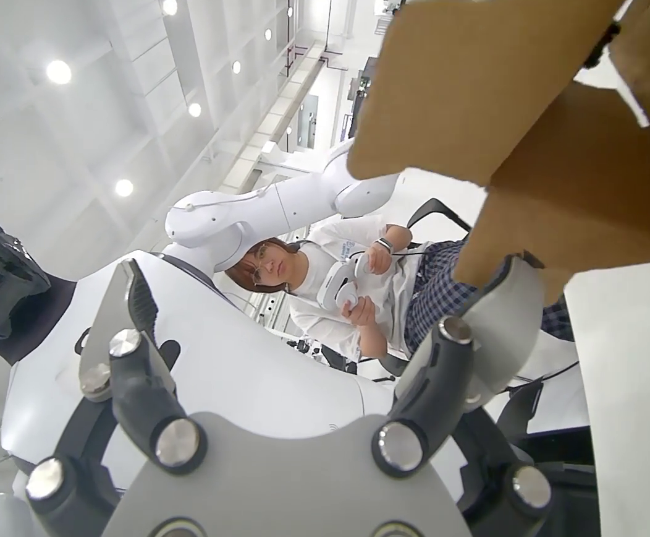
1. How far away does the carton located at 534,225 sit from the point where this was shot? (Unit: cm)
9.9 cm
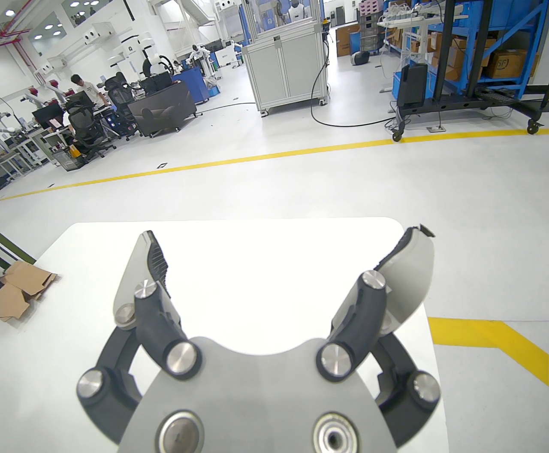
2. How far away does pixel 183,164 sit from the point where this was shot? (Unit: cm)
243.1 cm
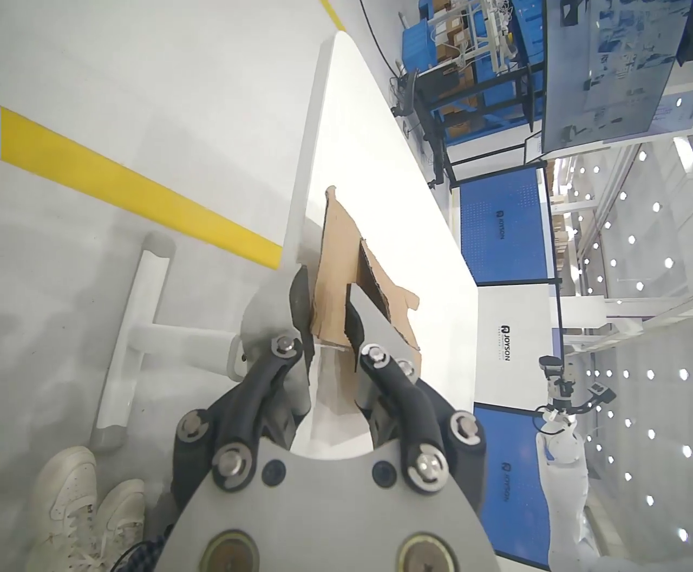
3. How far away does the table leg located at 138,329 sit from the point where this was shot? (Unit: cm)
53.9 cm
